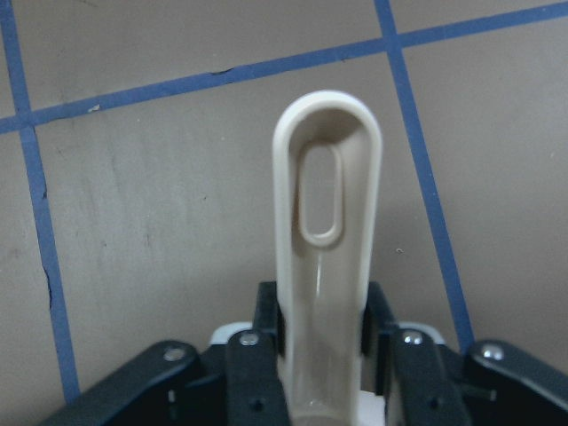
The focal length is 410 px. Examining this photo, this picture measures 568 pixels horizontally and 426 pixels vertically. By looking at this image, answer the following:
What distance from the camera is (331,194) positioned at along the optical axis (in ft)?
0.831

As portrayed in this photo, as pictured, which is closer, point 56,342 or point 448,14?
point 56,342

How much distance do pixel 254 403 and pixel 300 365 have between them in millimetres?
83

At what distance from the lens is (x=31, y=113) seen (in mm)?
262

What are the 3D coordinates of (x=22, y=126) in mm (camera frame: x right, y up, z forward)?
(-169, 54, 261)

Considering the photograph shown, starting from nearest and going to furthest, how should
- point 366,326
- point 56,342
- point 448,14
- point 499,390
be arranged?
point 499,390 → point 366,326 → point 56,342 → point 448,14

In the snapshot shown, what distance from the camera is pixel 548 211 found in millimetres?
250

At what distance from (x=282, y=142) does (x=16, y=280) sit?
217 millimetres

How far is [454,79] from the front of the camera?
261 millimetres

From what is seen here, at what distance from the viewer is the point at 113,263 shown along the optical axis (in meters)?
0.249

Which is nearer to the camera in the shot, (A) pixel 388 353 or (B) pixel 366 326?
(A) pixel 388 353

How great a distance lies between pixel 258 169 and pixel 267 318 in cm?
14.3

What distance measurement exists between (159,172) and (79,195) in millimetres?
51

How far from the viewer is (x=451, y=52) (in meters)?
0.264

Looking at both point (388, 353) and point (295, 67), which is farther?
point (295, 67)

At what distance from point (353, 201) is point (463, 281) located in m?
0.144

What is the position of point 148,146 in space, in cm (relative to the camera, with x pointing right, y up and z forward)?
(-8.7, 4.1, 25.8)

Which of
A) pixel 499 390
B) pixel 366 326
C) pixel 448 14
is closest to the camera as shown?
pixel 499 390

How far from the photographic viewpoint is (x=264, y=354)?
100 mm

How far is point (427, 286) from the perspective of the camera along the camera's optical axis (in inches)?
9.66

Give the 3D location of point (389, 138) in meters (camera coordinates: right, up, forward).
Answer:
(0.063, 0.046, 0.257)

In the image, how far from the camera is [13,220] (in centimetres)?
25.3

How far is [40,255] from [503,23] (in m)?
0.328
